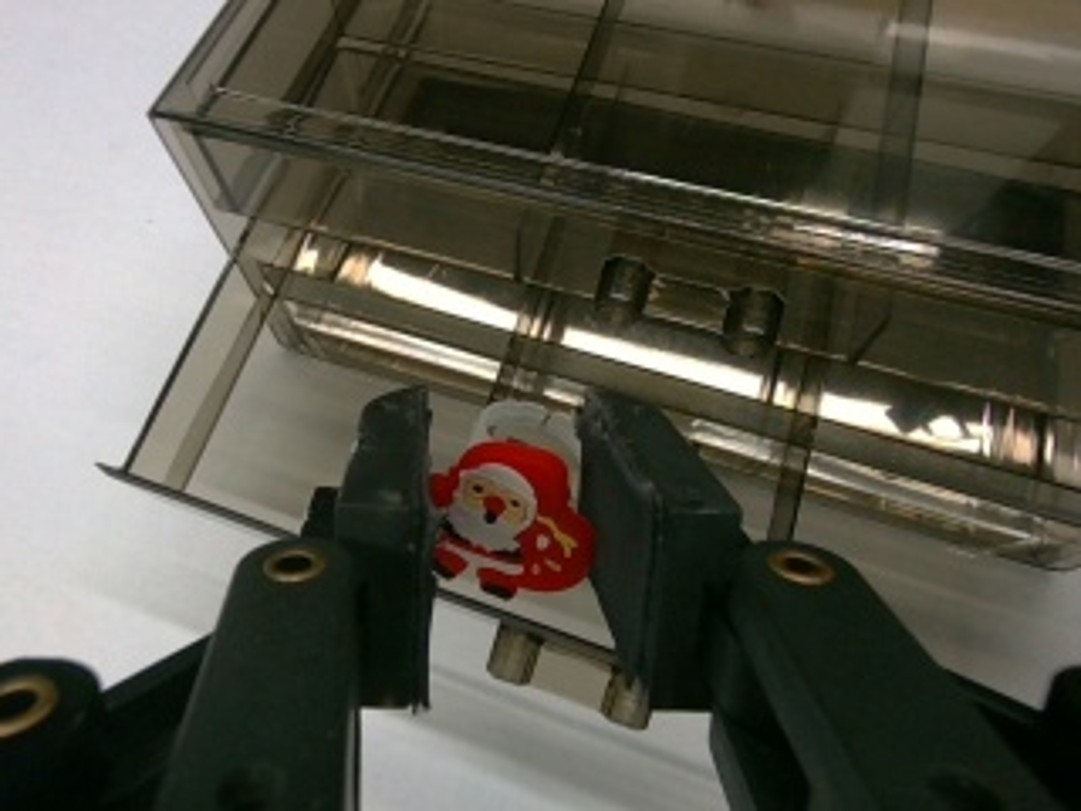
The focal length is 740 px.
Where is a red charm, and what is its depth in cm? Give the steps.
Pixel: (518, 532)
Opposite edges: (509, 439), (517, 588)
Span in the image = √((517 − 509)² + (588 − 439)²) = 149 px
Physical span ≈ 1.9 cm
Depth = focal length × physical span ÷ span in the image = 740 × 1.9 ÷ 149 = 9.4 cm
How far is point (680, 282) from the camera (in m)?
0.14
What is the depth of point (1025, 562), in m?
0.20
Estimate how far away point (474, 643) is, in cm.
20.2
